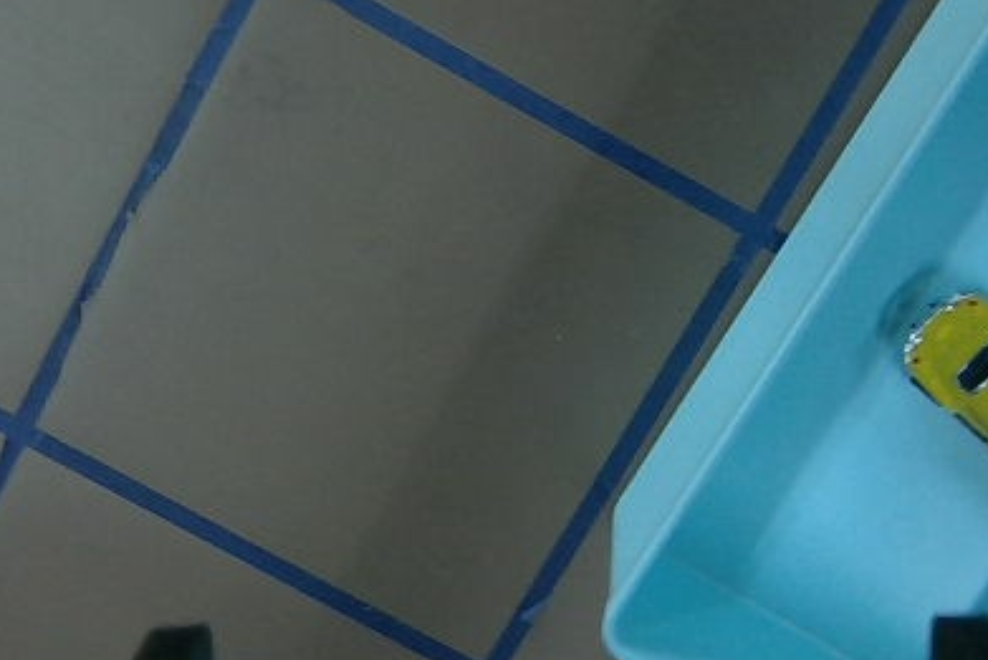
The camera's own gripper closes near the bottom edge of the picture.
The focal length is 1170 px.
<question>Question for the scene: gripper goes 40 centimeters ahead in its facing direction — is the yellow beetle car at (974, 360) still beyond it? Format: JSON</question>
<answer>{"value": false}</answer>
